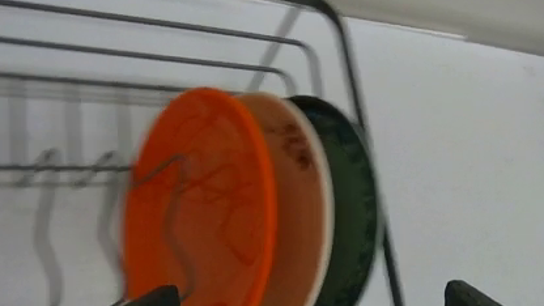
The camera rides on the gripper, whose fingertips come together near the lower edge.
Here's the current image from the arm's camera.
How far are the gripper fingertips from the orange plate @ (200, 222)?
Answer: Around 138 mm
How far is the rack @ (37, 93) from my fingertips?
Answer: Around 287 mm
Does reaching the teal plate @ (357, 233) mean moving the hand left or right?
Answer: Right
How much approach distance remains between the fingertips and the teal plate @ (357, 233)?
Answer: Around 92 mm
